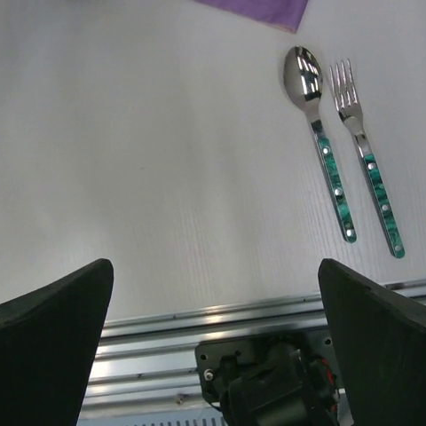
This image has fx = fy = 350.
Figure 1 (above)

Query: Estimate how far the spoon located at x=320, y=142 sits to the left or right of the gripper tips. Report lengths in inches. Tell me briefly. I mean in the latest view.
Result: About 4.3 in to the right, I think.
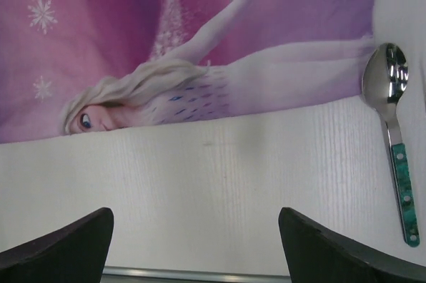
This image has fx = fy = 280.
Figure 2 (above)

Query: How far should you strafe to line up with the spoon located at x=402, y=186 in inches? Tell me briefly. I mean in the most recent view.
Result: That's 8.3 in to the right.
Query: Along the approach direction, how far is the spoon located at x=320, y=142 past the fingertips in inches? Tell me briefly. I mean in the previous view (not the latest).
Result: The spoon located at x=320, y=142: 8.6 in.
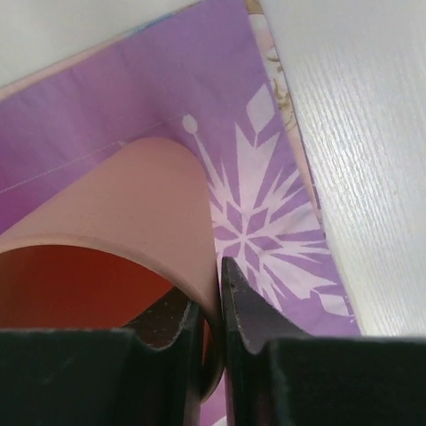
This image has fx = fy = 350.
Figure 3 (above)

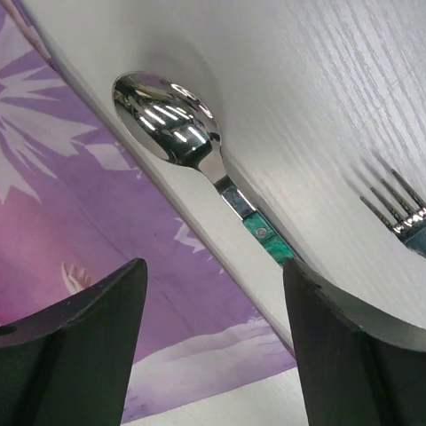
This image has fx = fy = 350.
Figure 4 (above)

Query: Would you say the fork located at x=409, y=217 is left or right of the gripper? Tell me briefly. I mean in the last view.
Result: Easy: right.
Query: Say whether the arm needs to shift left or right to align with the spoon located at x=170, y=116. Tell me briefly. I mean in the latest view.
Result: Hmm, left.
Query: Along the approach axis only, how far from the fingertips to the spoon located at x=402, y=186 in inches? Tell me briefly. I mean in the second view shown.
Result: I'd say 3.7 in.
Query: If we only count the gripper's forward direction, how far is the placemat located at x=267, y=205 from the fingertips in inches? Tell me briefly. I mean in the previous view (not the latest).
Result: 2.6 in from the fingertips.
